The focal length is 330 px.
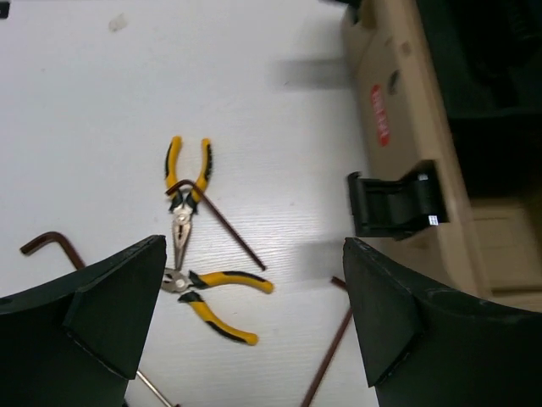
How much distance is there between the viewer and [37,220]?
387 mm

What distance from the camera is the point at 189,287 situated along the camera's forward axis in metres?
0.374

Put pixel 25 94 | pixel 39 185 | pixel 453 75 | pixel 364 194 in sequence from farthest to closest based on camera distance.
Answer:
pixel 25 94
pixel 39 185
pixel 453 75
pixel 364 194

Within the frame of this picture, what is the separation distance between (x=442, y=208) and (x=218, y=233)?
0.796ft

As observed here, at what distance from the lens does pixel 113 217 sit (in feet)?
1.294

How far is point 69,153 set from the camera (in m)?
0.415

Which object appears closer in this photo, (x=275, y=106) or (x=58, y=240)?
(x=58, y=240)

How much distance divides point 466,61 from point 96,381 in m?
0.406

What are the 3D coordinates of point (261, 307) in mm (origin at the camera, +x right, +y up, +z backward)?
(-4, -113, -375)

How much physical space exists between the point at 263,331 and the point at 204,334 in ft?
0.213

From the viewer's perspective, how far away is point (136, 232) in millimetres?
391

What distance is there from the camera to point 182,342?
1.174 ft

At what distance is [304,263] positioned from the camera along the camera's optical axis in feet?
1.289

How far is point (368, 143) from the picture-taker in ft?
1.399

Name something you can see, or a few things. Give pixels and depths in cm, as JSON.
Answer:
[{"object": "counter", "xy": [255, 102], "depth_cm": 45.6}]

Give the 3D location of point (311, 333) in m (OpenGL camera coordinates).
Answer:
(0.052, -0.141, -0.369)

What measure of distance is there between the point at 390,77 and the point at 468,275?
21.0 centimetres

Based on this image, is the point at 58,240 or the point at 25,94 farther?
the point at 25,94
